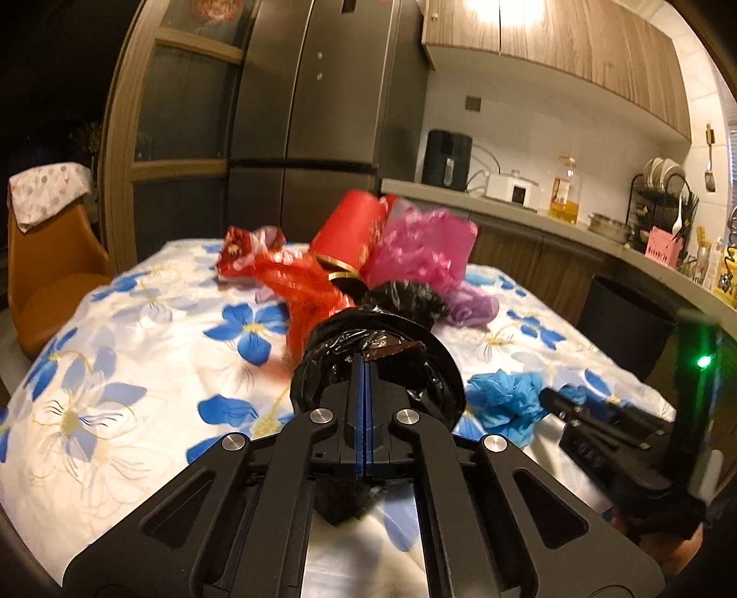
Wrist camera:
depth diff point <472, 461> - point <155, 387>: -0.080 m.
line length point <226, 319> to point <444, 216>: 0.244 m.
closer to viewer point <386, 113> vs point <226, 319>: Point <226, 319>.
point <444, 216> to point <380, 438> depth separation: 0.200 m.
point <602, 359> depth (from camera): 0.299 m.
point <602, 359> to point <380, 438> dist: 0.417 m.
